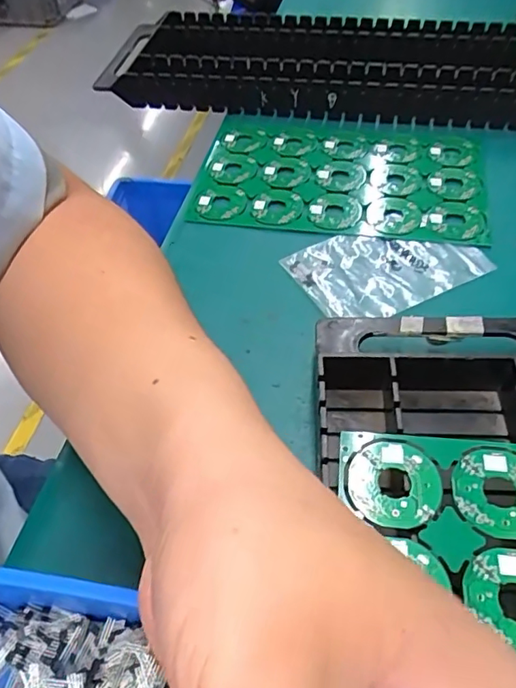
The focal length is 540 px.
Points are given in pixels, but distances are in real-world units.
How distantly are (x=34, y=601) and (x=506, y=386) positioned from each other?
0.253 metres

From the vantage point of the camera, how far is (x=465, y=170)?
419 mm

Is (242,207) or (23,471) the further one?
(23,471)

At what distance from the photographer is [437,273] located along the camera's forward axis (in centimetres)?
35.7

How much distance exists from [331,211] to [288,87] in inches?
5.90

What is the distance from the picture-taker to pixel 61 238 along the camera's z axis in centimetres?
28.5

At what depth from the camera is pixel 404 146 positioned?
448 mm

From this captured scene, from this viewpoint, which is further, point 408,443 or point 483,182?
point 483,182

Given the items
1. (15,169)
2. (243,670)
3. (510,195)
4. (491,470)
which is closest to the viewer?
(243,670)

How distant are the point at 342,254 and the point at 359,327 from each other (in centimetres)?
8.4

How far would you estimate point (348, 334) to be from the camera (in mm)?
306

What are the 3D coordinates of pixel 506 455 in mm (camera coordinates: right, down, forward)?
(109, 49, 237)

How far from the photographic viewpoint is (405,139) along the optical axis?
1.494 ft

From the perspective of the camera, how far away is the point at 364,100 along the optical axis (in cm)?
46.6

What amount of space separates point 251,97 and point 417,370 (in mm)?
329

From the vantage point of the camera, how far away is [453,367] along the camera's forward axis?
0.928 ft

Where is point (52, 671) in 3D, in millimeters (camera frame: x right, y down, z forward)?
(-82, 131, 218)

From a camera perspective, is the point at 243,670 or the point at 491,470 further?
the point at 491,470

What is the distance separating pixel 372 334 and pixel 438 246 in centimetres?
10.7

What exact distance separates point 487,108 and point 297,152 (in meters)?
0.161

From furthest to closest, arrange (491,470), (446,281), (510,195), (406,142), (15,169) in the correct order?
(406,142), (510,195), (446,281), (15,169), (491,470)

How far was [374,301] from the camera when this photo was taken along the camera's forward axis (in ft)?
1.133

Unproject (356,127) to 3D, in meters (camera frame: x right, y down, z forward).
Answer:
(0.085, -0.186, 0.467)
